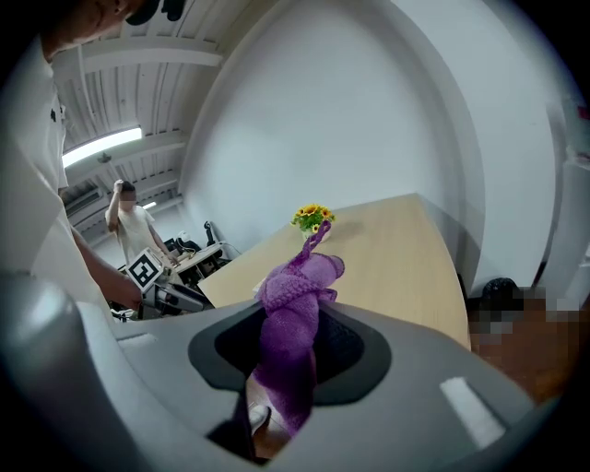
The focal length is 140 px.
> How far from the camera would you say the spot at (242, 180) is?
60.7 in, roughly.
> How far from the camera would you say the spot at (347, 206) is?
38.2 in, roughly.
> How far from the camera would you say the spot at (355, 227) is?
23.3 in, roughly.
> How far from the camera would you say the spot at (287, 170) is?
44.7 in, roughly.
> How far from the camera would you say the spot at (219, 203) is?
83.1 in, roughly.
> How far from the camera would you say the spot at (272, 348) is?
2.8 in, roughly.
